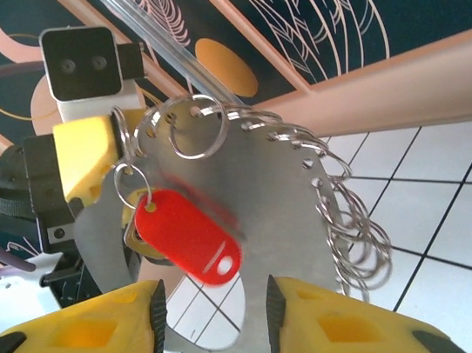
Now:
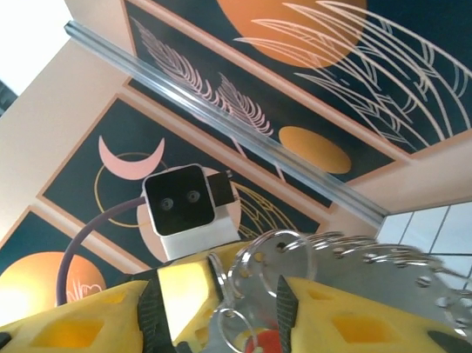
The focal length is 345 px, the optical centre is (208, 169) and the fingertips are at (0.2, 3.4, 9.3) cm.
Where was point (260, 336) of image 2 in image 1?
[156, 193]
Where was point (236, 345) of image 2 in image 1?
[129, 201]
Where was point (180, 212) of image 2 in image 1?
[82, 78]
